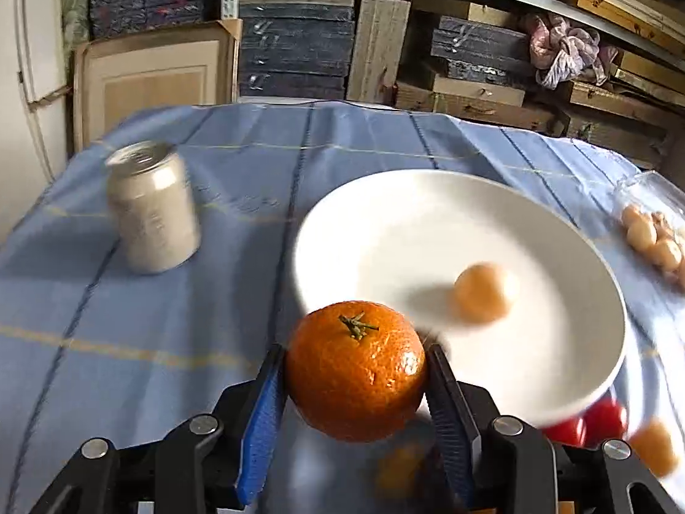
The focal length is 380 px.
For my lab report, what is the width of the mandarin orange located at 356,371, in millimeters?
I'd estimate 43 mm.

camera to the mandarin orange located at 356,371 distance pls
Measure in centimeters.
Somewhere near 10.1 cm.

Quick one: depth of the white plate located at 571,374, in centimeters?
Around 21.8 cm.

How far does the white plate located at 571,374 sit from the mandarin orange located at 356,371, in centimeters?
About 19.3 cm, straight-line.

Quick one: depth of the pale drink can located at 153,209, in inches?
9.3 in, roughly.

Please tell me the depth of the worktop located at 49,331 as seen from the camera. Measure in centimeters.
I'd say 21.5 cm.

